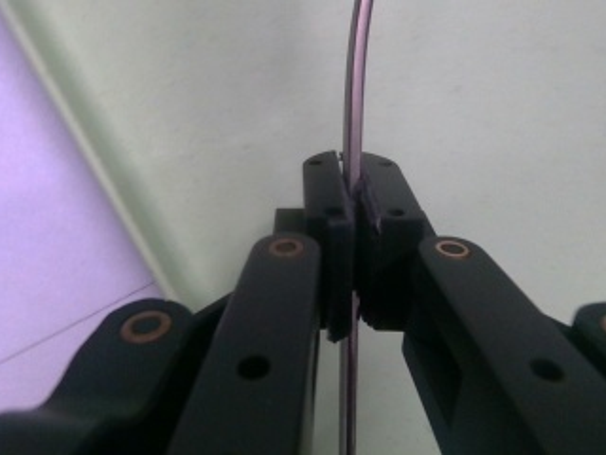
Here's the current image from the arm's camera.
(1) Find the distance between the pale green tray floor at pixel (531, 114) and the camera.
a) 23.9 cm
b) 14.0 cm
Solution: b)
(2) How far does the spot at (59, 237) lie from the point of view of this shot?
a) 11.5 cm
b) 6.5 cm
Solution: a)
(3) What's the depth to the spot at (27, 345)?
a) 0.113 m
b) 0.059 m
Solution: a)
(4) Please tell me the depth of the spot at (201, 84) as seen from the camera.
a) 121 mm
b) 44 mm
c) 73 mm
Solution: a)
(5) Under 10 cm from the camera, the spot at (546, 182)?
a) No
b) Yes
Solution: a)
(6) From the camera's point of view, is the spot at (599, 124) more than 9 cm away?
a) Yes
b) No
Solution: a)
